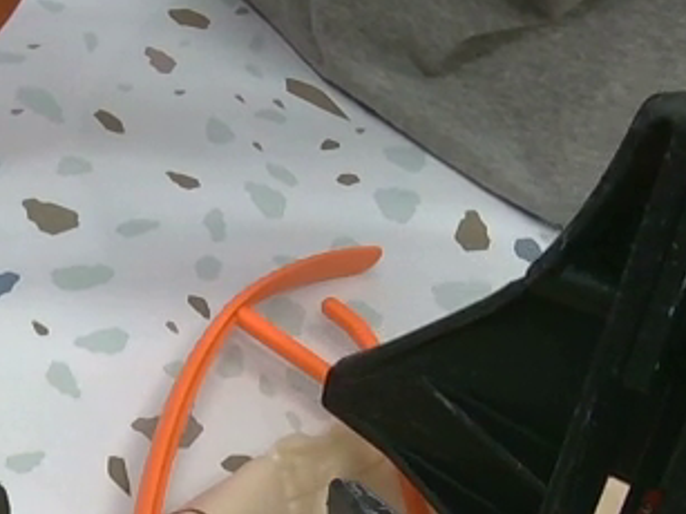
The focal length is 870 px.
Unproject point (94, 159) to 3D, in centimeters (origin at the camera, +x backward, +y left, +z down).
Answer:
(-31.3, 9.0, -3.5)

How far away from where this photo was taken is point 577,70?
373 mm

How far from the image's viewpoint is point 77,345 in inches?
10.03

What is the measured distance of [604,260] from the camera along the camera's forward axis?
172mm

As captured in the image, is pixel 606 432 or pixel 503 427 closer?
pixel 606 432

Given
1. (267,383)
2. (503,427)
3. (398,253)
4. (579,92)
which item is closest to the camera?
(503,427)

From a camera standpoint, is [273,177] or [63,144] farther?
[273,177]

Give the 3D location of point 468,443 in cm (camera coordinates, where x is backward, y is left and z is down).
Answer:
(-19.9, -2.8, 4.2)

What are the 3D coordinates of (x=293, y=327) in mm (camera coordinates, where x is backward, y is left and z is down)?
(-295, 17, 24)

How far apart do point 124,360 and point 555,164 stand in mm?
207

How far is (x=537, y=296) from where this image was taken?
0.593 ft

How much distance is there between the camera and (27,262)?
0.883 feet

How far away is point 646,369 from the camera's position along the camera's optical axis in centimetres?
16.0

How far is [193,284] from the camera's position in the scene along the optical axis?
11.42 inches

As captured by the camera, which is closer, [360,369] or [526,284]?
[526,284]

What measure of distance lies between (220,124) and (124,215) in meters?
0.072

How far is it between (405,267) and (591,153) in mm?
94

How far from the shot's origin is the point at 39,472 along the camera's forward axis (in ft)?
0.729

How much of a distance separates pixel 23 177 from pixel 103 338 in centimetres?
7.1

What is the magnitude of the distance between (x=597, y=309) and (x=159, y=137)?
0.684 ft

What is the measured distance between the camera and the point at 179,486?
23.7 cm

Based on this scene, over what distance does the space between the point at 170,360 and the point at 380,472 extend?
2.86 inches

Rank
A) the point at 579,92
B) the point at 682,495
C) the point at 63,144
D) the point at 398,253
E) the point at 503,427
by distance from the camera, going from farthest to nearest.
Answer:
1. the point at 579,92
2. the point at 398,253
3. the point at 63,144
4. the point at 503,427
5. the point at 682,495
